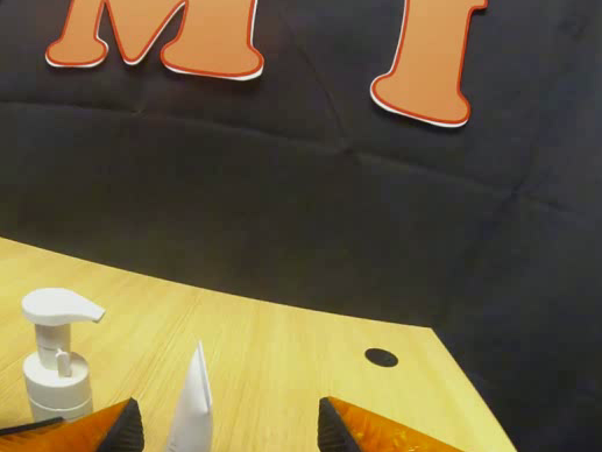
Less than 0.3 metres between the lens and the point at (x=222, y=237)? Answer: No.
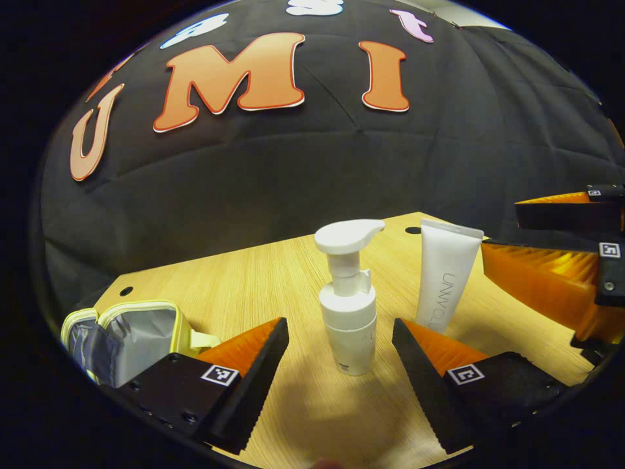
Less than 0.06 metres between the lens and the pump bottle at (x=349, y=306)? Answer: No.
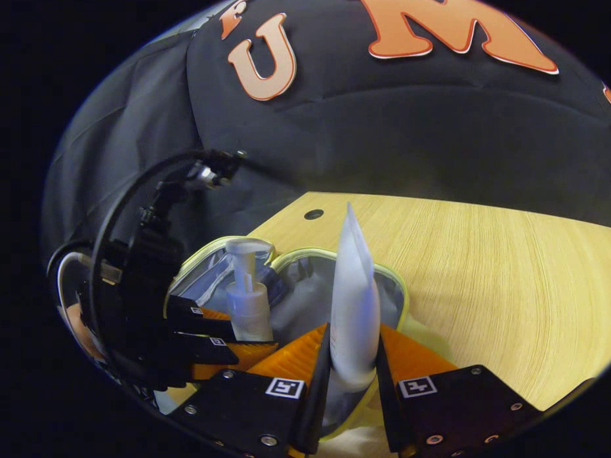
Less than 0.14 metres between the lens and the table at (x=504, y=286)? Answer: No.
